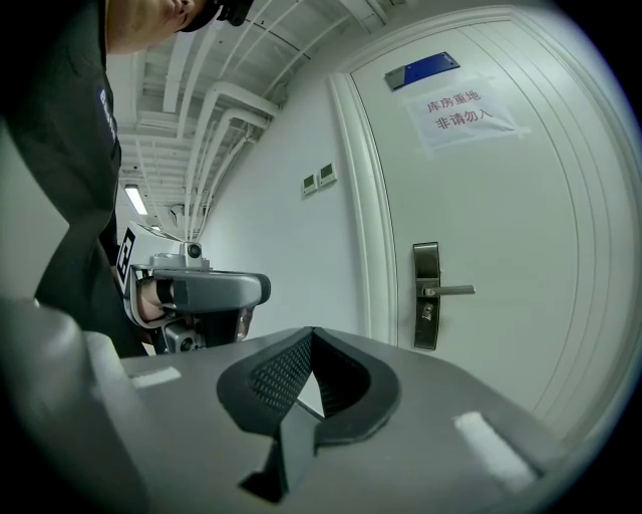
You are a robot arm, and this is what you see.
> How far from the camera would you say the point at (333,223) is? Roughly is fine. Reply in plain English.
The point at (333,223) lies at roughly 613 millimeters from the camera.
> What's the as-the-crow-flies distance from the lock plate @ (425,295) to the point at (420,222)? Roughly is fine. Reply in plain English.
A straight line from the lock plate @ (425,295) to the point at (420,222) would be 216 millimeters long.
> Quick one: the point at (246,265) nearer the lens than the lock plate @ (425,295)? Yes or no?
No.
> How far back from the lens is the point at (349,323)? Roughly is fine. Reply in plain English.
The distance between the camera and the point at (349,323) comes out to 584 millimeters.
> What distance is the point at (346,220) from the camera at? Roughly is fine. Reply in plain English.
The point at (346,220) lies at roughly 569 millimeters from the camera.
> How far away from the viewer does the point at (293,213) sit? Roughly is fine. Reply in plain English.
The distance between the camera and the point at (293,213) comes out to 791 millimeters.
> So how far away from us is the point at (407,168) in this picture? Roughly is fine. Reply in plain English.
The depth of the point at (407,168) is 404 millimeters.
